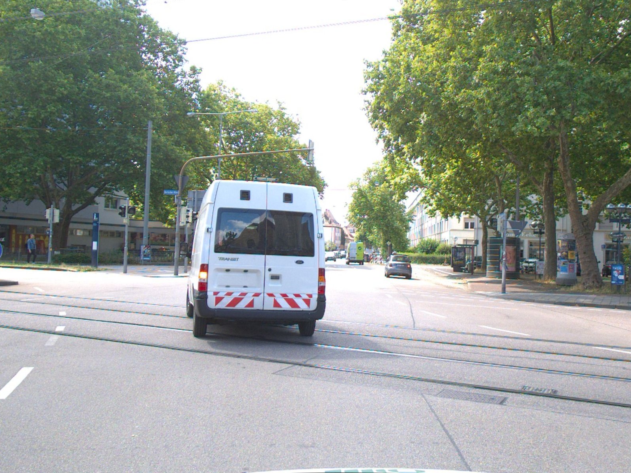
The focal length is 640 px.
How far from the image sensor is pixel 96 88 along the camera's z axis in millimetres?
42960

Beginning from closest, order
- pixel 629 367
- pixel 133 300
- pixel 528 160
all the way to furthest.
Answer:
pixel 629 367
pixel 133 300
pixel 528 160

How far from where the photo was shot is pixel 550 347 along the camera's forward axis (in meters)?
9.72

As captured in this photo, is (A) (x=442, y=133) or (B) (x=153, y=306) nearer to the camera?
(B) (x=153, y=306)

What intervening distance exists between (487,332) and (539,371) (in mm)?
3811

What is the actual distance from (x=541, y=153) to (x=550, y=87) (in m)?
13.0

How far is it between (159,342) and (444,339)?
446 centimetres

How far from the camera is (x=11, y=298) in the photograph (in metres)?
15.7

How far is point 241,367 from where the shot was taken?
7.64 meters

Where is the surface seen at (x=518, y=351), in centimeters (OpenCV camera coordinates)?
(297, 160, 921)

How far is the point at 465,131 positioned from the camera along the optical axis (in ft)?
114

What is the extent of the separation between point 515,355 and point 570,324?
5.38 m

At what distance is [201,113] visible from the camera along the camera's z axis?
49281mm

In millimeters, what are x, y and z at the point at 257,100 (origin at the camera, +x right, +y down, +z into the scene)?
(-7176, -16079, 79000)

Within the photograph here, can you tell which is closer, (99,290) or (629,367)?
(629,367)

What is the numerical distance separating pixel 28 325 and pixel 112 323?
52.5 inches

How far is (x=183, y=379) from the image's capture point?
276 inches

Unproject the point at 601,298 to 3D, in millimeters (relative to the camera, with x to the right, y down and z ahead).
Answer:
(10661, 2206, 23380)

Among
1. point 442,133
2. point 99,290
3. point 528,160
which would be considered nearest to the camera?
point 99,290

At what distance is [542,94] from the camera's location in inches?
926

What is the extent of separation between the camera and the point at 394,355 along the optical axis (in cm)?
859

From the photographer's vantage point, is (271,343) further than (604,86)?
No

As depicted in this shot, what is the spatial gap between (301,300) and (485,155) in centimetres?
3742
